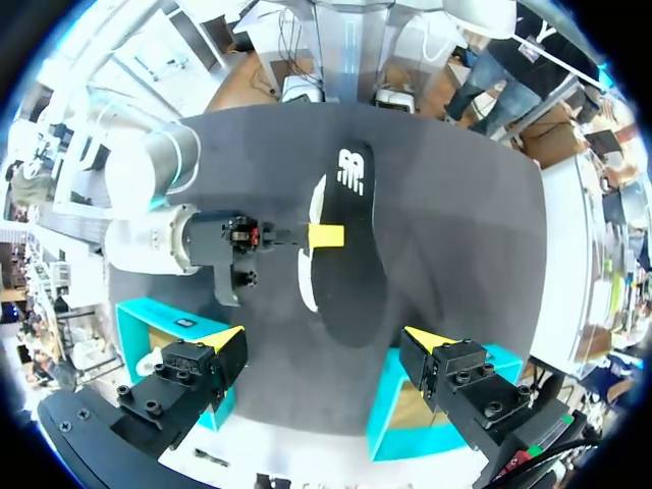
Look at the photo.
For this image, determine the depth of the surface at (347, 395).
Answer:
48.1 centimeters
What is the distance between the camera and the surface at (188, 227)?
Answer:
22.2 centimeters
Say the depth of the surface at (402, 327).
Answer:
47.9 centimeters
